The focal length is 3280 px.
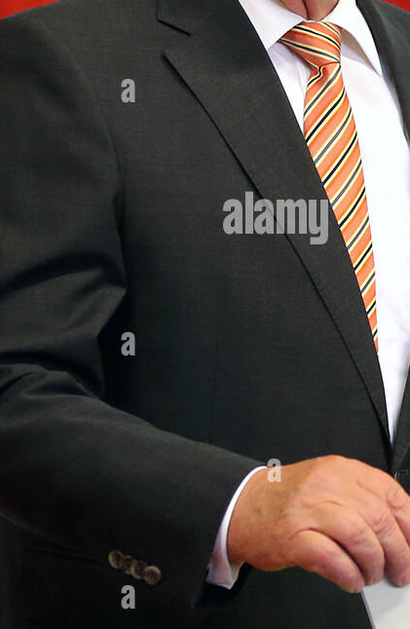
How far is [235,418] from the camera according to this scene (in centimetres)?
358

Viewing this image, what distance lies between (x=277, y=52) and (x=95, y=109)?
0.49 m

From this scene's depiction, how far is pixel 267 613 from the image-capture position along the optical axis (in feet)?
11.7

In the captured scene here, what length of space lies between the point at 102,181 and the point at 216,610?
0.50 meters

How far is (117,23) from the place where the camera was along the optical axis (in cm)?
380

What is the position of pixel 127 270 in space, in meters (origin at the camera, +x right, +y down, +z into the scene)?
(-0.08, -0.05, 3.56)

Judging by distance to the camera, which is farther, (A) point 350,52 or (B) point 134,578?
(A) point 350,52

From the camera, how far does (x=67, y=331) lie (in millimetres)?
3295

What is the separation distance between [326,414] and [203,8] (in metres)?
0.60

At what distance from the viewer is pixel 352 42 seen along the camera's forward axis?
4164 millimetres

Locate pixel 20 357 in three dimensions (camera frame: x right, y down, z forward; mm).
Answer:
(-183, 43, 3268)

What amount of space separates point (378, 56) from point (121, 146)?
75 cm

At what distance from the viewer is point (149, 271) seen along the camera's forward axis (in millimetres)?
3547

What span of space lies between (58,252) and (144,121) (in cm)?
31

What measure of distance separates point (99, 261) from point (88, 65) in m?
0.29

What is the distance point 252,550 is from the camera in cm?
294

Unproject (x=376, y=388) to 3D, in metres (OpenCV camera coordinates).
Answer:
(0.19, 0.08, 3.65)

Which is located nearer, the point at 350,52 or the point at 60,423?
the point at 60,423

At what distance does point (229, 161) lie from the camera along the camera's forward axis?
12.1 feet

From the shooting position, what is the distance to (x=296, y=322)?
3.61 metres
